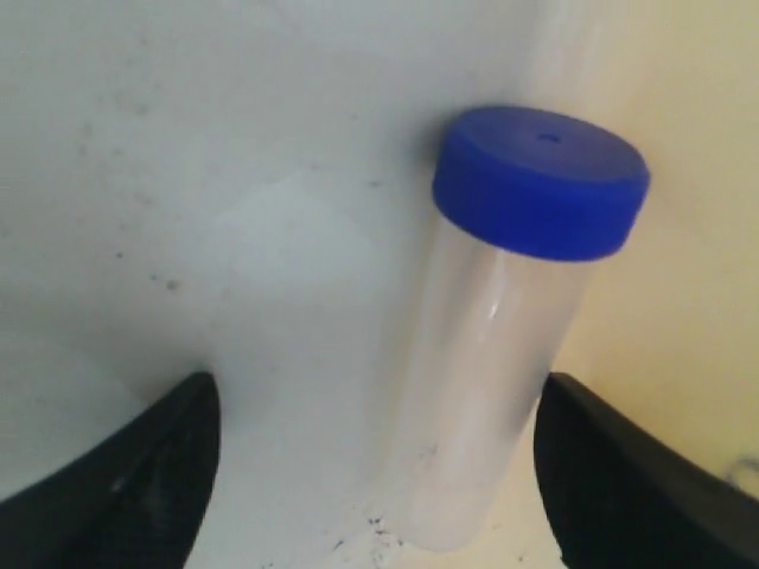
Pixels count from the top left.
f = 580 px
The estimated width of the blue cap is 0.03 meters.
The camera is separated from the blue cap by 0.08 meters.
